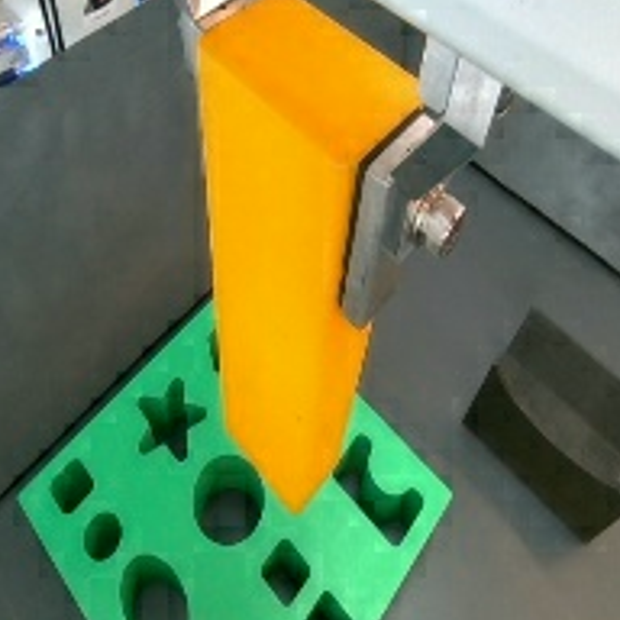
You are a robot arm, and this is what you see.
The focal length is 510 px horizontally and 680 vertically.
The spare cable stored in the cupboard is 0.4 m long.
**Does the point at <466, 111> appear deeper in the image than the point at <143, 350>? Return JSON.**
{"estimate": false}

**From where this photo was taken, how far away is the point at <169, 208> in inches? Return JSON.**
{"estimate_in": 18.8}

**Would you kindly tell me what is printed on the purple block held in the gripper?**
The held block is orange-yellow, not purple, and no print is visible.

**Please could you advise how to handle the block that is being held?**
Keep a steady grip on its sides and lower it gently.

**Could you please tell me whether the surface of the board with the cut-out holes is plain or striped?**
Plain, without stripes

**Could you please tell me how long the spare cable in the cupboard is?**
0.4 m

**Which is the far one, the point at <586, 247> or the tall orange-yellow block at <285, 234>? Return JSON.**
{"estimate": "point at <586, 247>"}

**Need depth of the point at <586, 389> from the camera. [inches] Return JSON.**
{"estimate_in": 18.4}

